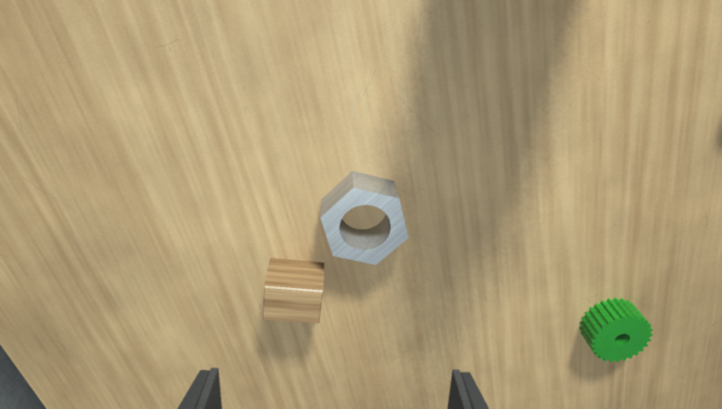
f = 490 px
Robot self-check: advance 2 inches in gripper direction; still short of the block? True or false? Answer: True
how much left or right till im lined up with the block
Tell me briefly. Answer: 0.9 inches to the left, roughly.
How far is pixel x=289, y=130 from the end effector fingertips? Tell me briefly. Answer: Distance is 5.7 inches.
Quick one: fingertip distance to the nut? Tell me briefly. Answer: My estimate: 5.4 inches.
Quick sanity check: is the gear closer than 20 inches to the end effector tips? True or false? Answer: True
